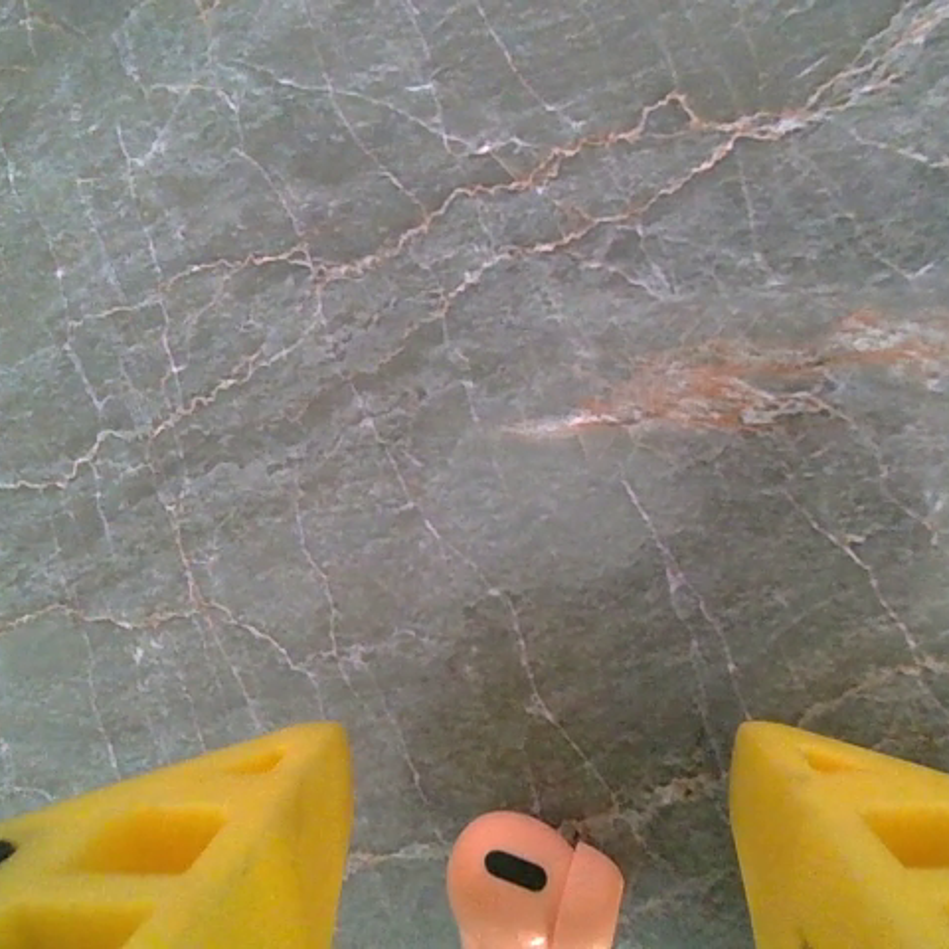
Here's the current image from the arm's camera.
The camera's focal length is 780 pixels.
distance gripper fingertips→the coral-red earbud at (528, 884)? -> 1.4 cm
